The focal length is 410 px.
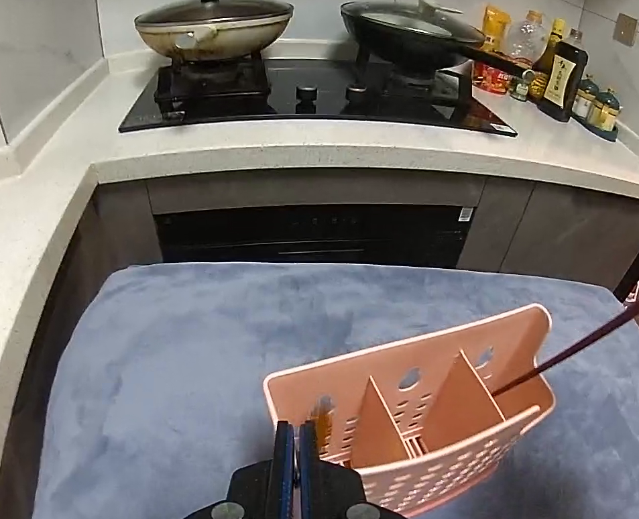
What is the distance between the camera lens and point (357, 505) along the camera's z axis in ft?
0.24

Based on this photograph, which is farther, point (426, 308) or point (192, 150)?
point (192, 150)

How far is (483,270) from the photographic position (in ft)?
2.91

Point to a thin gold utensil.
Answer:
[324,419]

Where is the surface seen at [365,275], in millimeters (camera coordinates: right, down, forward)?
(53, 18, 476)

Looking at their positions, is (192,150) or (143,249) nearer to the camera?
(192,150)

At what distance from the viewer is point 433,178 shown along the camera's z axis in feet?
2.31

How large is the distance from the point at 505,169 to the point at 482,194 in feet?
0.23

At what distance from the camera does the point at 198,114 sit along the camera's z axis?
2.257 ft

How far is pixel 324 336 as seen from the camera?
403mm

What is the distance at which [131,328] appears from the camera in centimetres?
39.4

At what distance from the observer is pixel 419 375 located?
0.24 metres

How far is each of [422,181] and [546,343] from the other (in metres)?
0.38

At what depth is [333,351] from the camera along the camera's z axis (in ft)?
1.28

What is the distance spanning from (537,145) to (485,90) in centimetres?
35.7

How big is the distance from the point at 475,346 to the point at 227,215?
0.53 meters

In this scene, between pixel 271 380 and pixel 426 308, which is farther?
pixel 426 308

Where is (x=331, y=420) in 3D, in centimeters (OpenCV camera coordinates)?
(0.8, 9.9, 24.0)
